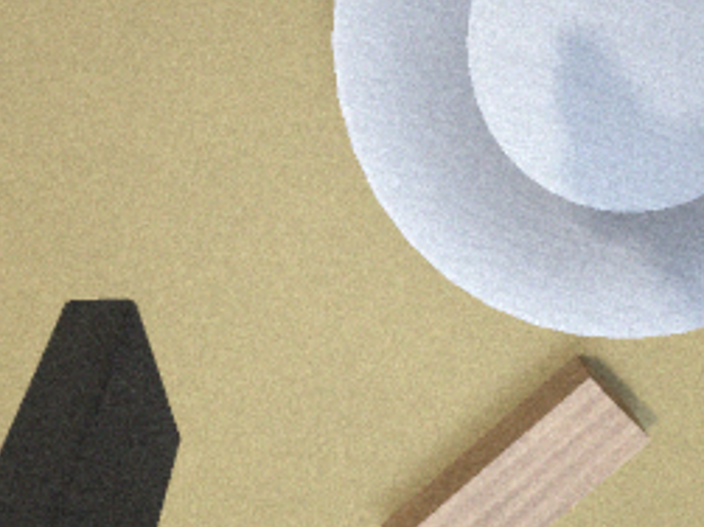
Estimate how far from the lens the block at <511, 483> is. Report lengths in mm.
414 millimeters
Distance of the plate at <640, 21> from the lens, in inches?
14.9 inches
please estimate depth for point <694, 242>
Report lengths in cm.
39.9 centimeters
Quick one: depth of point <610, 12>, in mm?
378 millimeters
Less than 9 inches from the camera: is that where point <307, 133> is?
nope
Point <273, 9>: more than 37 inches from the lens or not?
nope
